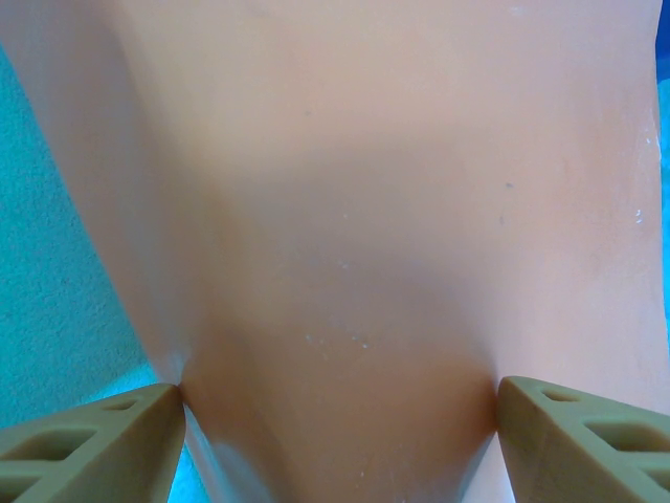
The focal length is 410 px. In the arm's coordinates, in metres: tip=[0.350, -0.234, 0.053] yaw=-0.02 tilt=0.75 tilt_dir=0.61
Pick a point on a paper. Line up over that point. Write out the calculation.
Paper: pixel (345, 210)
Spot straight below the gripper: (314, 387)
Offset right in the image ≈ 0.009 m
Offset up in the image ≈ 0.043 m
Image right, in the arm's axes = (cos(yaw), sin(yaw)) = (cos(-0.02), sin(-0.02)) = (1.000, -0.020)
Image up, in the arm's axes = (-sin(yaw), cos(yaw)) = (0.020, 1.000)
Move = offset right × image right + offset up × image up = 0.009 × (1.000, -0.020) + 0.043 × (0.020, 1.000) = (0.010, 0.043) m
New position = tip + move = (0.350, -0.234) + (0.010, 0.043) = (0.360, -0.191) m
Length of the move = √(0.010² + 0.043²) = 0.044 m
Already lined up (within 0.02 m)? 0.044 ≥ 0.02, so no
